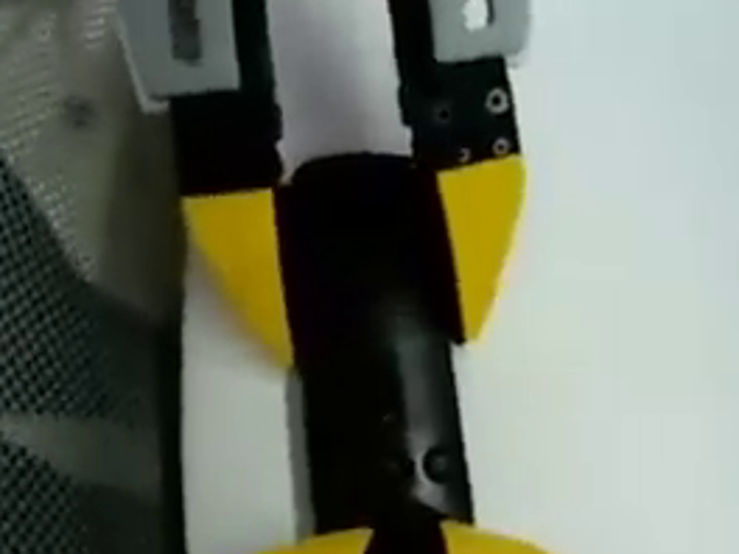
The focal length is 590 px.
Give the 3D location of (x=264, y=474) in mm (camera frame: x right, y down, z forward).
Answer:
(-28, 52, 148)

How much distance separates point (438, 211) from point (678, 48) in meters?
0.15

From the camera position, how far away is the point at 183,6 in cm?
11.1

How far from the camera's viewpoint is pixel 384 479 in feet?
0.42

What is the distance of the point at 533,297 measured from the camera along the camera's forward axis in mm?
164

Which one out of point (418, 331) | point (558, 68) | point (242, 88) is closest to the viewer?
point (242, 88)

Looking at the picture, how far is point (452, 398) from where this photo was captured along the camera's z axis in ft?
0.46

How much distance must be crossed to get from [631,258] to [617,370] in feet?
0.12

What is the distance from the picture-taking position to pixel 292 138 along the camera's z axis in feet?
0.61

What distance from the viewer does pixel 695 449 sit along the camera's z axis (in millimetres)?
146

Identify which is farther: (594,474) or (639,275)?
(639,275)

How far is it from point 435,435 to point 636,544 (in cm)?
6.8

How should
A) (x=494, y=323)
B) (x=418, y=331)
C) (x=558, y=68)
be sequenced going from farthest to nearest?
(x=558, y=68) → (x=494, y=323) → (x=418, y=331)

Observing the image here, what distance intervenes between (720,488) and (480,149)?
0.391ft

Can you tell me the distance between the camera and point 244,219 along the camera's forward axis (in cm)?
12.4

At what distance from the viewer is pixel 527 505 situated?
144 mm

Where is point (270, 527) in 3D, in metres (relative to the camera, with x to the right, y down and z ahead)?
(-0.026, 0.065, 0.143)

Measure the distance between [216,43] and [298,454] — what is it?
0.335 ft

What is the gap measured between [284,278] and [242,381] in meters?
0.04

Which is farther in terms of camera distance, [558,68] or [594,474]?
[558,68]

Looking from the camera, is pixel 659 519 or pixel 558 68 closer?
pixel 659 519

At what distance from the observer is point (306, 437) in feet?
0.46

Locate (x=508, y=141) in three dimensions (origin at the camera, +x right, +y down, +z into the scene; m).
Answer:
(0.029, -0.029, 0.121)
